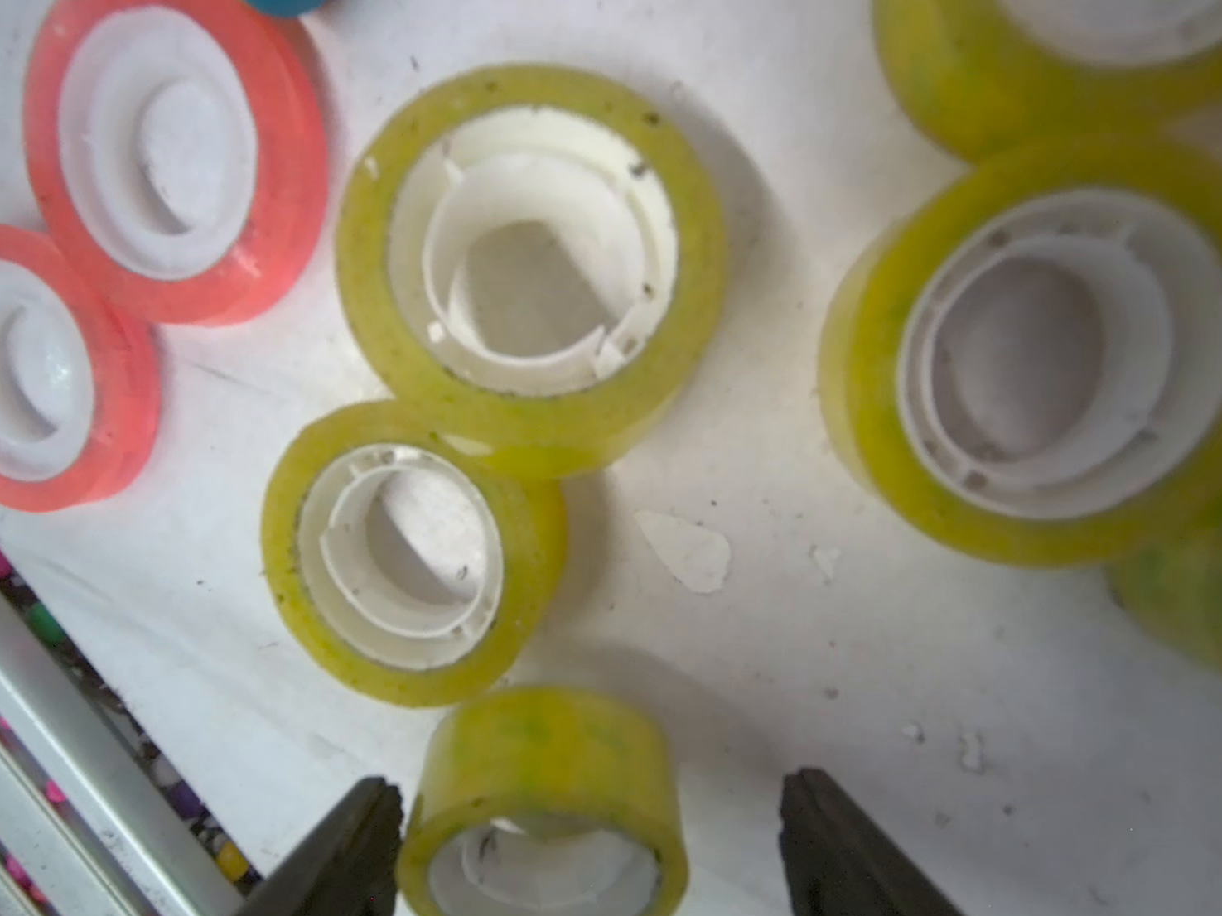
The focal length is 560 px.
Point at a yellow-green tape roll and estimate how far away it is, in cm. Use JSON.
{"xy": [532, 246], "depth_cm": 9.4}
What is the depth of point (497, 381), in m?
0.070
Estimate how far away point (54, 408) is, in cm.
11.9
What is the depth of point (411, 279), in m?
0.072
